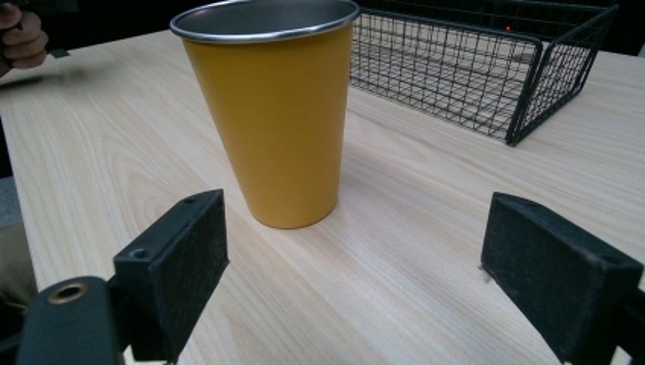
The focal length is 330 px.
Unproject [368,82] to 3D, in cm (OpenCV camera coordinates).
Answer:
(5.2, -11.0, 36.5)

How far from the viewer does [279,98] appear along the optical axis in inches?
5.54

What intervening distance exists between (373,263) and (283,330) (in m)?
0.058

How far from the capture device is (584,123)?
276 mm

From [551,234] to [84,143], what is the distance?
1.135 feet

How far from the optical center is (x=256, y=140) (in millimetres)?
156

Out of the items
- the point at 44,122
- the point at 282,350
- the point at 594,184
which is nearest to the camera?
the point at 282,350

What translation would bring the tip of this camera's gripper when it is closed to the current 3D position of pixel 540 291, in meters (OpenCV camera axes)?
(0.041, 0.018, -0.037)

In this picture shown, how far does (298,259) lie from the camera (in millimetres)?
182

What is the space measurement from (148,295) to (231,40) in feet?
0.313

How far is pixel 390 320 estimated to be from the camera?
15.2 cm

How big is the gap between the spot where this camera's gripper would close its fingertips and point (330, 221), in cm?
9.3

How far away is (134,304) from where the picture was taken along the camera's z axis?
62 mm

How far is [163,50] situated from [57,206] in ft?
1.199

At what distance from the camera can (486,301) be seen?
156 mm

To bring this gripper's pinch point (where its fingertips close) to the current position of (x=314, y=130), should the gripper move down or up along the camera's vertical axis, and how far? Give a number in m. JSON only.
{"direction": "up", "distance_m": 0.031}

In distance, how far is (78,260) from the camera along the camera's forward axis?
0.616 ft

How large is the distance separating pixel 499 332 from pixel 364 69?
0.325 m

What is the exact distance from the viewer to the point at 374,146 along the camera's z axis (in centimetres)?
26.6

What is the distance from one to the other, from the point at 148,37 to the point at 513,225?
67.2 centimetres

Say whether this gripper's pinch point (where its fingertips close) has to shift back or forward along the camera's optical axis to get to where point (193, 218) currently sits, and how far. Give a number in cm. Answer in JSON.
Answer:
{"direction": "back", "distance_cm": 3.4}

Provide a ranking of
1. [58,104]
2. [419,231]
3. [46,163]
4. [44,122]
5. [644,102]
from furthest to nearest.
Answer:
1. [58,104]
2. [44,122]
3. [644,102]
4. [46,163]
5. [419,231]

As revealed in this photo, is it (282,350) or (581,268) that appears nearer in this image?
(581,268)

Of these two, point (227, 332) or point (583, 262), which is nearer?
point (583, 262)

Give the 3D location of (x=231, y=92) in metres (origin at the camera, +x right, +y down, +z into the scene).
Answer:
(-0.038, -0.038, 0.141)

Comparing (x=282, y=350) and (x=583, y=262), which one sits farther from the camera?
(x=282, y=350)

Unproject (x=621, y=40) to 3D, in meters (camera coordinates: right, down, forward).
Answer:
(1.561, -0.741, 1.717)
